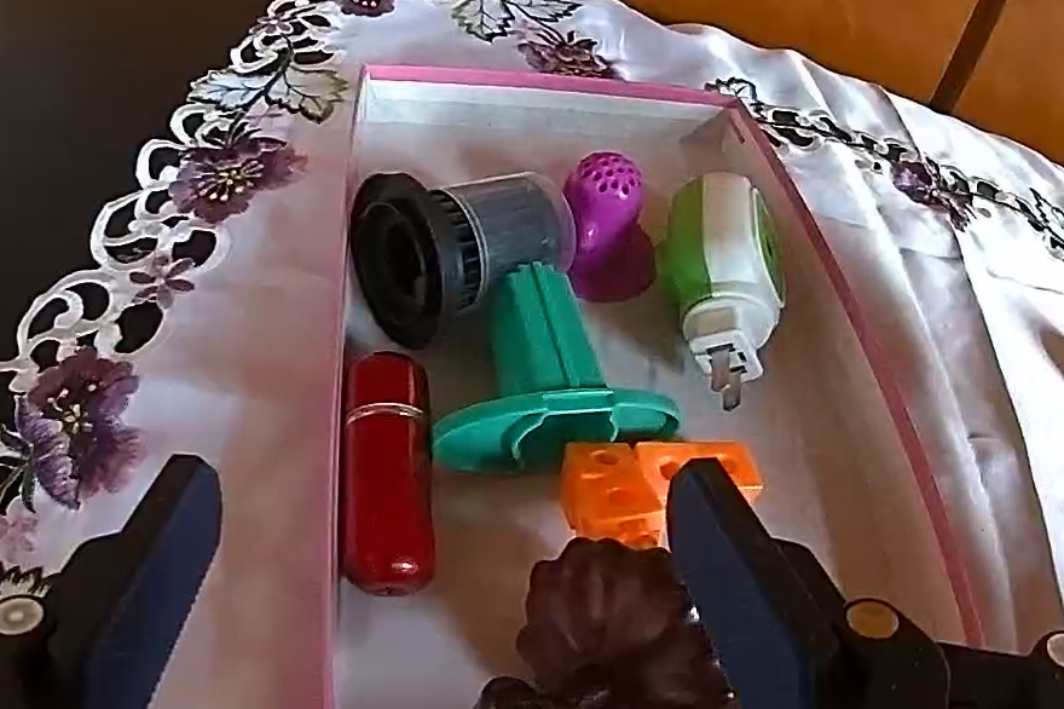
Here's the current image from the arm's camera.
[request] Moving the orange holed block @ [612, 482] toward the red cylinder: is that a move to the left or to the right in this view?
[reply] left
[request] To bring the pink-rimmed box @ [826, 427] to the orange holed block @ [612, 482], is the motion to the right or to the left in the image?
[reply] left
[request] Based on the image, is the red cylinder more than 0.012 m across?
[reply] yep
